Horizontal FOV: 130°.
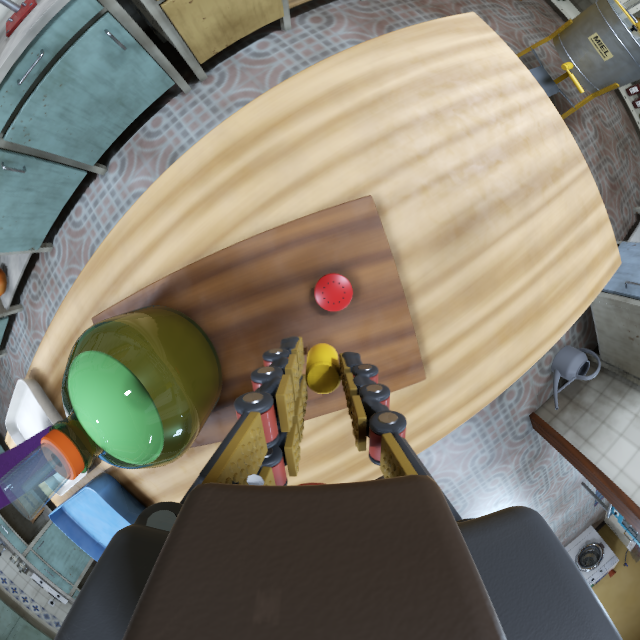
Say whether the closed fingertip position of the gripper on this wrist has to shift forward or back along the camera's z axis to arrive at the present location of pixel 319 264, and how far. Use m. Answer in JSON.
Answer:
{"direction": "forward", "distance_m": 0.174}

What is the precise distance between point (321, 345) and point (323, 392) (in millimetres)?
41

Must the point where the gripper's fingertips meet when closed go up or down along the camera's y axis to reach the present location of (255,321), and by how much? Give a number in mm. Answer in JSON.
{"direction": "up", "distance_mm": 34}

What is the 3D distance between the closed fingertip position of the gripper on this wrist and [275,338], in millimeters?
203

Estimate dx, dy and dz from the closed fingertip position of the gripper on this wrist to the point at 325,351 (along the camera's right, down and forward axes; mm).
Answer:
(2, -13, 35)

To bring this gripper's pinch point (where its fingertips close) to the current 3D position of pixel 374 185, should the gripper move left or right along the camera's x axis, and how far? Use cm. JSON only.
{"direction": "right", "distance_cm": 6.8}

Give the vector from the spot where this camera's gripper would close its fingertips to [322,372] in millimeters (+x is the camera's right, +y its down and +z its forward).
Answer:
(0, -1, 16)

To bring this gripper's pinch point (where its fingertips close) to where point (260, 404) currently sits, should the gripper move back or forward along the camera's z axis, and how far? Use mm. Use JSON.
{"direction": "back", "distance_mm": 69}

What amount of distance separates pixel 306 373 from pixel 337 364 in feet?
0.072

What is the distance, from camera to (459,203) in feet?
1.088

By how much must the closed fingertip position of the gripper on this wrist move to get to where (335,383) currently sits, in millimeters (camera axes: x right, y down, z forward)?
(9, 6, 18)

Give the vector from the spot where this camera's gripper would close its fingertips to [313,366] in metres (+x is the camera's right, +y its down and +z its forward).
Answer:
(-0.006, -0.006, 0.015)

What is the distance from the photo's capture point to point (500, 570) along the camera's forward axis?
25 mm

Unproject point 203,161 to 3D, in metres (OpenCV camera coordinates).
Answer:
(-0.157, -0.214, 0.318)

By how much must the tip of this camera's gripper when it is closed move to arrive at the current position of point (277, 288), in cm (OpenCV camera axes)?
(-5.4, -7.4, 18.0)

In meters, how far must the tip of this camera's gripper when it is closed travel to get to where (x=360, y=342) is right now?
0.202

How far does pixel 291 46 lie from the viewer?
0.932 metres

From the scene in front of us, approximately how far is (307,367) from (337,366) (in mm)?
20

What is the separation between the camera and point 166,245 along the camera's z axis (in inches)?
13.48

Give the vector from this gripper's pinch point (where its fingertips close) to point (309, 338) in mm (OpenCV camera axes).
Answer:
(-15, -12, 194)
